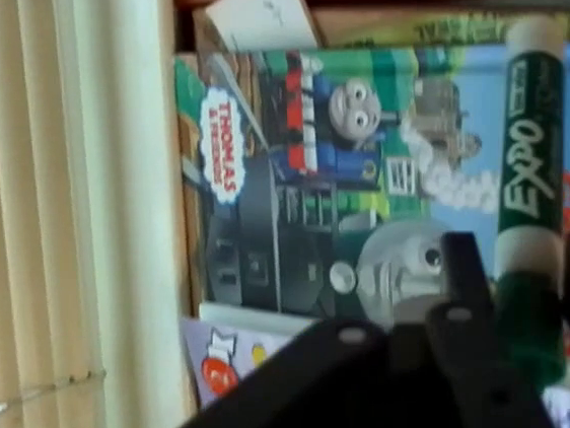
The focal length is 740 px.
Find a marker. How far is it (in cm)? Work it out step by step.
Position in the image: (530, 203)
Edge pixels: (499, 203), (562, 203)
Apparent size = 562 - 499 = 63 px
Actual size ~ 1.5 cm
Depth = focal length * actual size / apparent size = 740 * 1.5 / 63 = 17.6 cm
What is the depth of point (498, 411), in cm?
9.5
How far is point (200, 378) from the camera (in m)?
0.39
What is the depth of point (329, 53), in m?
0.33
